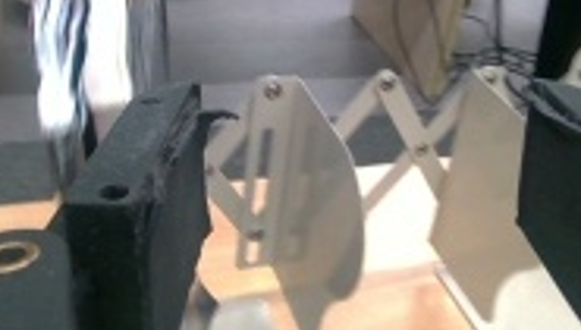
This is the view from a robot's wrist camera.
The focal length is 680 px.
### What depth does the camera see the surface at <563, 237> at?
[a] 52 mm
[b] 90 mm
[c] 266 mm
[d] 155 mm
b

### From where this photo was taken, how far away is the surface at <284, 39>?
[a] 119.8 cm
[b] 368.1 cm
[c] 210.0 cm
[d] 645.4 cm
c

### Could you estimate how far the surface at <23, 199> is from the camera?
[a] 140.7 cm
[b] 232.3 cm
a

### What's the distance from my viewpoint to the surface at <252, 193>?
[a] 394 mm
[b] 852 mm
a

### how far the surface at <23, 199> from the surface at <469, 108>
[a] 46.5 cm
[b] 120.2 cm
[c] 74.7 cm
b

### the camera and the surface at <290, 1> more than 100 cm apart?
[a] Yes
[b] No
a

